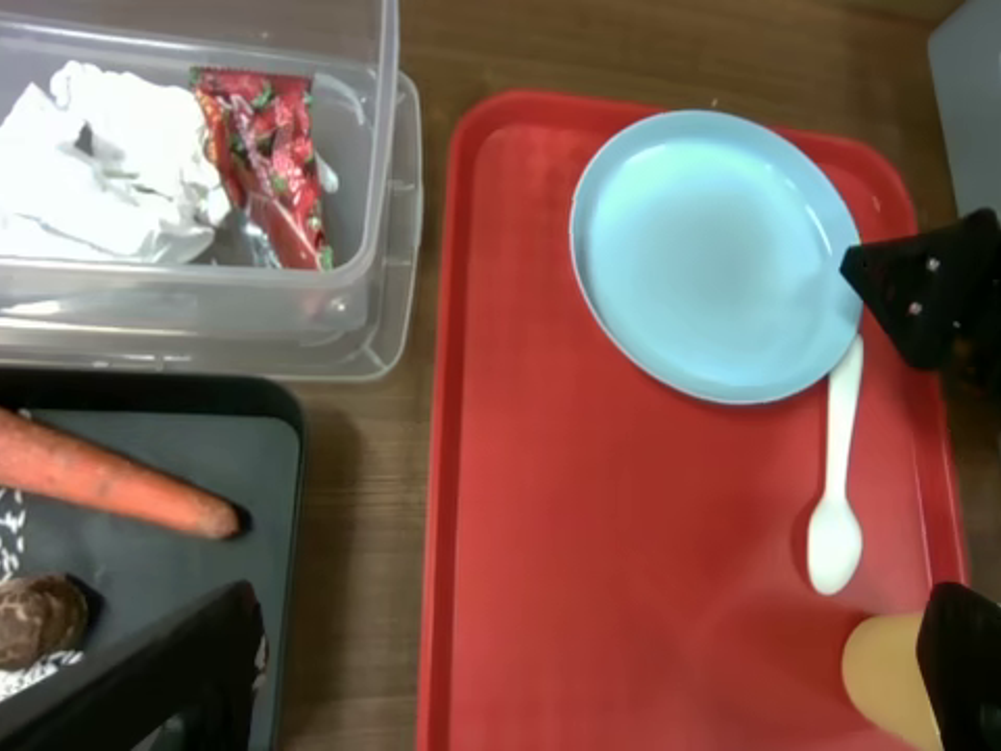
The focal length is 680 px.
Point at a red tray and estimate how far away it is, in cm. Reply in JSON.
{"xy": [630, 633], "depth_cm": 34.3}
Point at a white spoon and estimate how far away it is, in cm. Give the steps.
Position in the image: (835, 543)
Endpoints: (835, 368), (835, 593)
Apparent size = 593 - 368 = 225 px
Real size ~ 12.9 cm
Distance from the camera = focal length * real size / apparent size = 680 * 12.9 / 225 = 39.0 cm
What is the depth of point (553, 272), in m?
0.387
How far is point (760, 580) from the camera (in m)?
0.366
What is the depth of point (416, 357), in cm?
35.8
